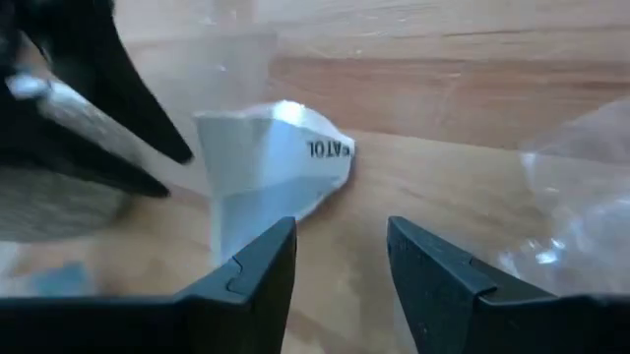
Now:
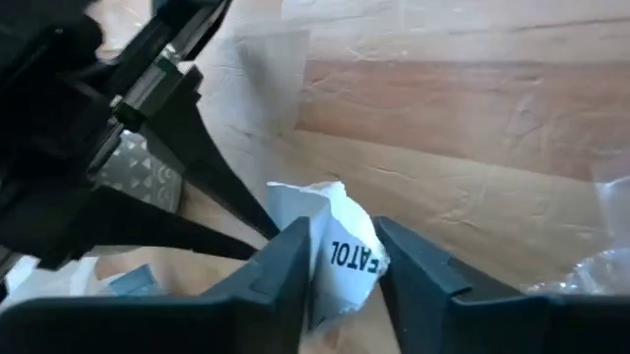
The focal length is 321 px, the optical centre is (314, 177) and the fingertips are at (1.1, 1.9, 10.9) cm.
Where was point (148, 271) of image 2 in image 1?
[77, 269]
